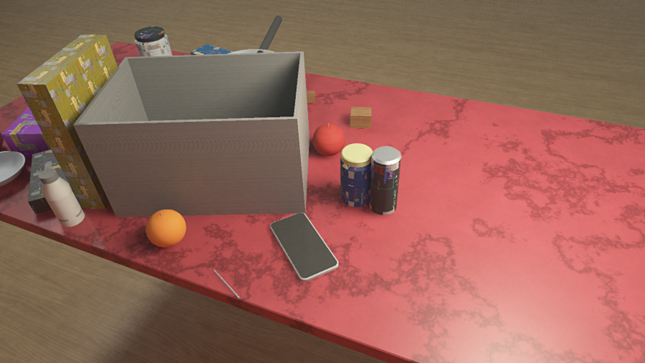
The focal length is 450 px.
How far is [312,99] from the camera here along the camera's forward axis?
121.4cm

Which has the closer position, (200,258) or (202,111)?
(200,258)

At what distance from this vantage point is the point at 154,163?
2.693ft

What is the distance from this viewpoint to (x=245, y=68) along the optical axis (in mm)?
974

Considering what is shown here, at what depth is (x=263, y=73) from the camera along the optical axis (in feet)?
3.219

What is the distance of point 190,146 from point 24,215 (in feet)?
1.369

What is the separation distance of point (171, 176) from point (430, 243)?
0.492 meters

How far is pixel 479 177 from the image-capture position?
3.152 ft

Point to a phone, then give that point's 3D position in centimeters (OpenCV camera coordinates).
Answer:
(304, 247), at (-3.3, 11.9, 82.0)

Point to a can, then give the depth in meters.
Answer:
(384, 180), 0.822 meters

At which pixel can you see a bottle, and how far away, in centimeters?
[60, 198], 85.1 centimeters

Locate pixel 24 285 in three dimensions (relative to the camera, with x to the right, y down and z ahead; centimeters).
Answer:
(-111.1, 38.8, 169.3)

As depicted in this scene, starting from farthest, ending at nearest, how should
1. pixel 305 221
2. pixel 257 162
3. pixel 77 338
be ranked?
pixel 77 338 → pixel 305 221 → pixel 257 162

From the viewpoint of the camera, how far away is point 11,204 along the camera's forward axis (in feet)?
3.125

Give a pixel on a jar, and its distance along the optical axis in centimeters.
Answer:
[355, 174], 84.4 centimeters

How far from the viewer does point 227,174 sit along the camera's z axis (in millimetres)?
836

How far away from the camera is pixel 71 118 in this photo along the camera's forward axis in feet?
2.660

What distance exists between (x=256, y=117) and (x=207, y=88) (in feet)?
0.410

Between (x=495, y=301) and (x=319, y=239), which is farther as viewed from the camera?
(x=319, y=239)

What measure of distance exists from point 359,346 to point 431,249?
22.7cm

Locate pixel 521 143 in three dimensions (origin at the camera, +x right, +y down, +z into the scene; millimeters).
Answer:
(459, -87, 1046)
